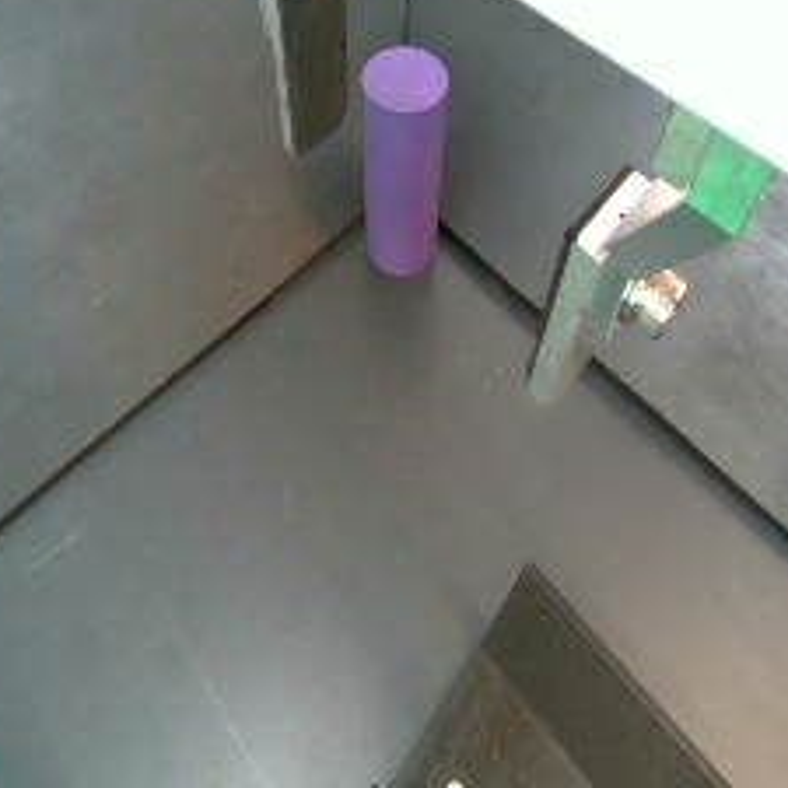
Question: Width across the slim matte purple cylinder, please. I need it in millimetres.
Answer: 44 mm

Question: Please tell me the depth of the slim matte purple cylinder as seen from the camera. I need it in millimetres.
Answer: 320 mm

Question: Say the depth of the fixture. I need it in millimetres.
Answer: 234 mm

